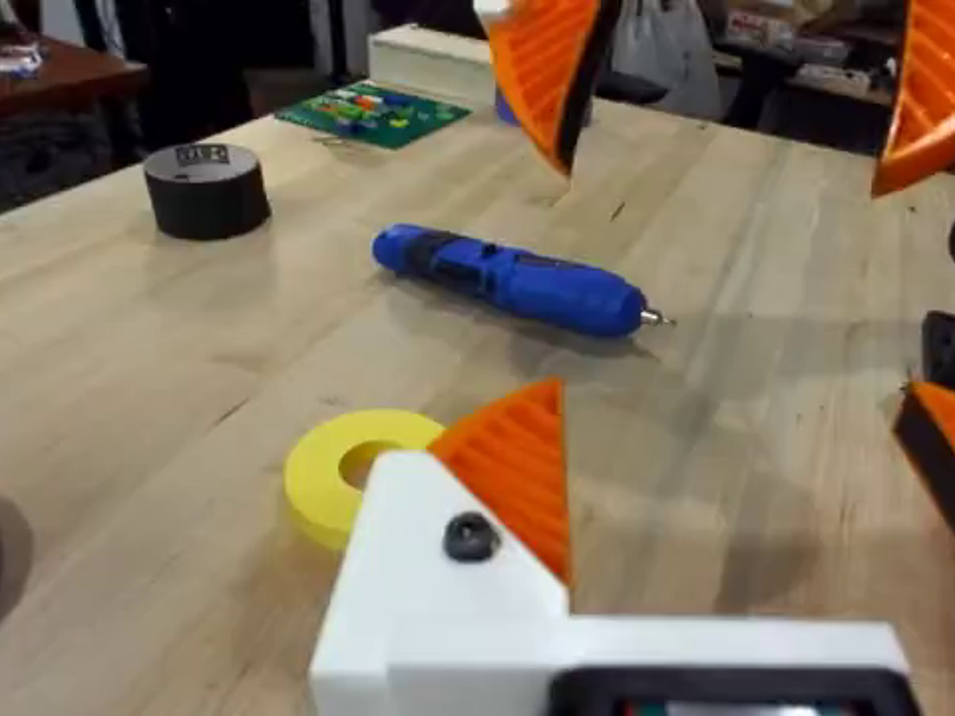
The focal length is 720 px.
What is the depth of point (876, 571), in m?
0.364
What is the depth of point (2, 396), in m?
0.404
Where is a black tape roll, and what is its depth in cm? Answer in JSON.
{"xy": [203, 178], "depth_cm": 55.6}
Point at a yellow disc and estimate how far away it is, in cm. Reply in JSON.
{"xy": [363, 434], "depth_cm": 38.3}
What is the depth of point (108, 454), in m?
0.377
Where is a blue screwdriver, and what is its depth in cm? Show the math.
Location: (558, 291)
Edge pixels: (374, 240), (671, 323)
Size in pixels = √((671 − 374)² + (323 − 240)²) = 308 px
Actual size ≈ 22.4 cm
Distance from the camera = focal length × actual size ÷ size in pixels = 720 × 22.4 ÷ 308 = 52.4 cm
